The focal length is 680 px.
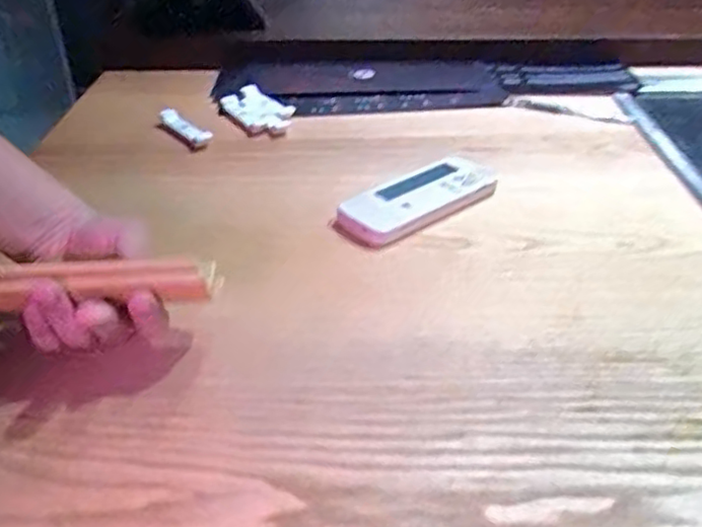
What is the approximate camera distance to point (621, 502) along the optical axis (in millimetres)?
360

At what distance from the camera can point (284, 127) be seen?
750 millimetres

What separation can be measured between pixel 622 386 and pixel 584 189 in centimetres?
26.0

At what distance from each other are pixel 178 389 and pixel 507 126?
478 millimetres

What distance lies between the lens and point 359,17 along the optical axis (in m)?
1.09

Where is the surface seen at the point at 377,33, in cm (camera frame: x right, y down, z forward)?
(3.8, -32.3, 95.7)

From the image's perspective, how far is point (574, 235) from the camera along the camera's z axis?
57.1cm

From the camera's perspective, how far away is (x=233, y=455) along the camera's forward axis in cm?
39.0

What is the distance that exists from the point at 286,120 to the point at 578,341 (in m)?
0.43

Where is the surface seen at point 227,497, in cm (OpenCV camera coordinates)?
(-6.6, 12.6, 36.7)

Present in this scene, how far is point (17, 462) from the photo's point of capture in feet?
1.27

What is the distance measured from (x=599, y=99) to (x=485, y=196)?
26.9 cm

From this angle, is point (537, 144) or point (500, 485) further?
point (537, 144)

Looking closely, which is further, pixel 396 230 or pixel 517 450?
pixel 396 230

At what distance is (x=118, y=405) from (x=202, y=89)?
0.54m

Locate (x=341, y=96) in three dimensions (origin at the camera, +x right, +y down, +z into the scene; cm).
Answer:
(-1.2, -20.3, 83.0)

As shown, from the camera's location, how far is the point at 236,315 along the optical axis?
0.50m

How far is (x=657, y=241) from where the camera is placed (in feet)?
1.83

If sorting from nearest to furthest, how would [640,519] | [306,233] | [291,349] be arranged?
[640,519] → [291,349] → [306,233]

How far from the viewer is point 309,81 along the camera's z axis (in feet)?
2.93

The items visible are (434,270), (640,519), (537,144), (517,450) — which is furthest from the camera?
(537,144)

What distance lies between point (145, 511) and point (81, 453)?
0.06 m
